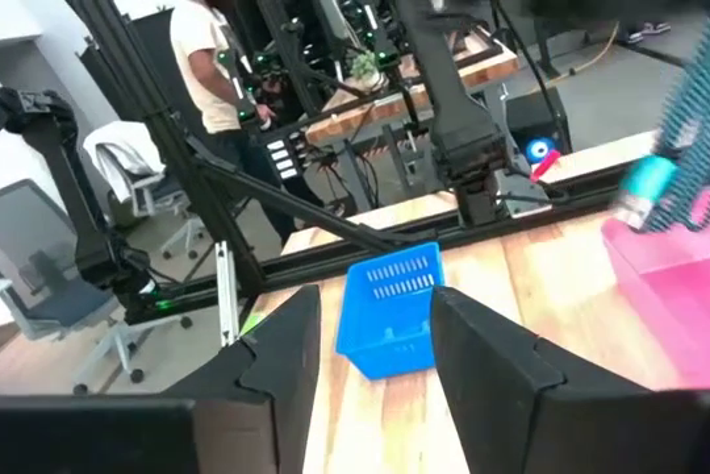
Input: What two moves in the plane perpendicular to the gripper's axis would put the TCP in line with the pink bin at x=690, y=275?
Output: Right: 0.309 meters, then down: 0.115 meters.
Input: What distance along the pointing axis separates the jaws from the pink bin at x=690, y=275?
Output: Approximately 0.255 meters.
